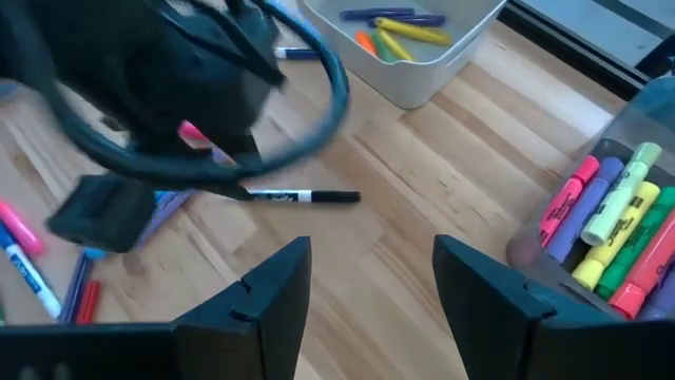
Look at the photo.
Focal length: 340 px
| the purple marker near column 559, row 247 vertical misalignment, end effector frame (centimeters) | down by 9.0 |
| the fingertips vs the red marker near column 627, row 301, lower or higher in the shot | higher |
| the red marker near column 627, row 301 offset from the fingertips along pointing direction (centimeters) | 11.4 |
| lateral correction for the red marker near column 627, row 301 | right |
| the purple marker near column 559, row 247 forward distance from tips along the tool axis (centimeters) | 15.6 |
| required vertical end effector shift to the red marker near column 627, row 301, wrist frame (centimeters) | down by 11.2 |
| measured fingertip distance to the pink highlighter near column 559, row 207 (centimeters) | 26.0 |
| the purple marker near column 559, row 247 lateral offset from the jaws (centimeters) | right by 17.1 |
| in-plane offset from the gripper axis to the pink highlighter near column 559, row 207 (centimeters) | right by 17.8, down by 6.3 |
